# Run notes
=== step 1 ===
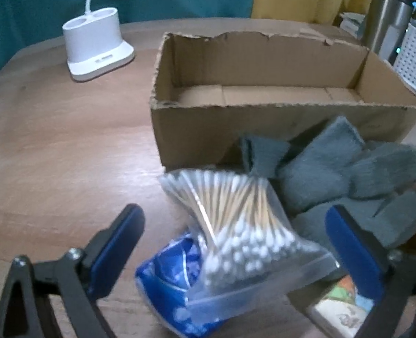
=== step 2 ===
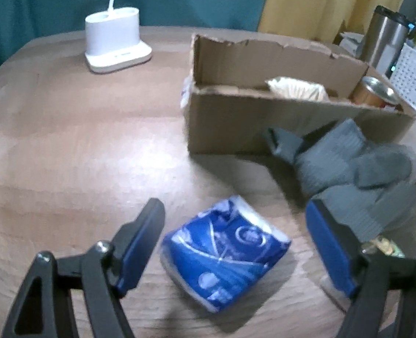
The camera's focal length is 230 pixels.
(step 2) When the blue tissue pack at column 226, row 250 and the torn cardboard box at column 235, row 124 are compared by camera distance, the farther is the torn cardboard box.
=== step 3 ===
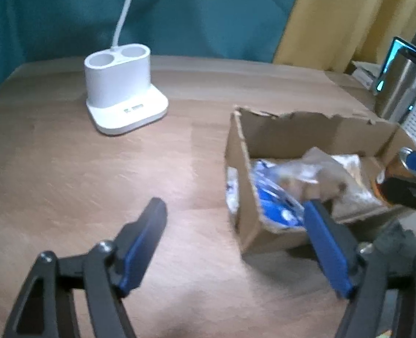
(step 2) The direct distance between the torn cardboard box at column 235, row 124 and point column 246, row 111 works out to 0.6 inches.
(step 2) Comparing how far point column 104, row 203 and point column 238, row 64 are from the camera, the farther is point column 238, row 64.
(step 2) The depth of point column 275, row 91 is 9.5 inches.
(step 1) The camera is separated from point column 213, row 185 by 5.1 inches.
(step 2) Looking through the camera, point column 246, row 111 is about 6.3 inches away.
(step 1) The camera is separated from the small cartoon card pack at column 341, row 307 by 3.8 inches.
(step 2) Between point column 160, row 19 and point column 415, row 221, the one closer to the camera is point column 415, row 221.
